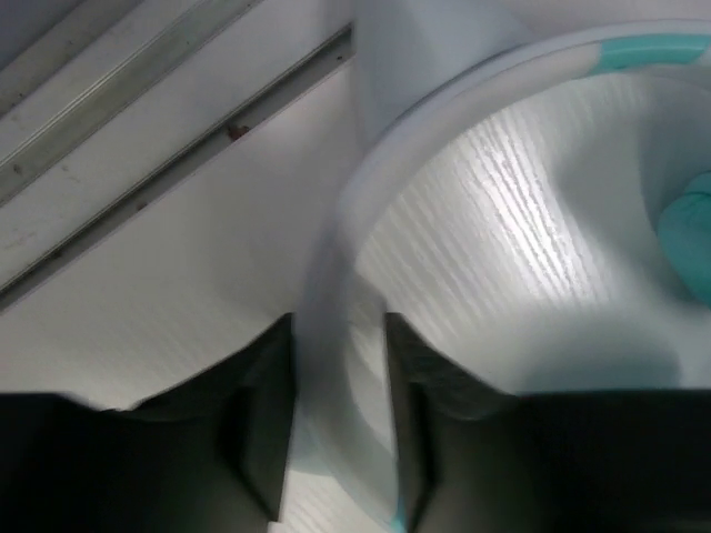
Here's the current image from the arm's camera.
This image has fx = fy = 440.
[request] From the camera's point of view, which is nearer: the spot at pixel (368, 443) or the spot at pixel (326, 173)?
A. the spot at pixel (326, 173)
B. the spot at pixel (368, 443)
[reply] A
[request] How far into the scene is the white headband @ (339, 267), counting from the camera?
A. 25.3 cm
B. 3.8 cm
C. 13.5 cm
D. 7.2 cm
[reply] C
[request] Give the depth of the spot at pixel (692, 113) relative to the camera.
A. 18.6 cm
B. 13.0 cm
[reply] B
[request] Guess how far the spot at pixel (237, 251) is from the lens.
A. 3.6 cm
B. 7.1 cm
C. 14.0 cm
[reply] C
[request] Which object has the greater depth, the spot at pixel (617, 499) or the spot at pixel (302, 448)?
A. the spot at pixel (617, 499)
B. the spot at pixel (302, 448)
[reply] B
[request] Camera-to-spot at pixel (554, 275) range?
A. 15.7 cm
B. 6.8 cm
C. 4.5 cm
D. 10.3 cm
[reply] A
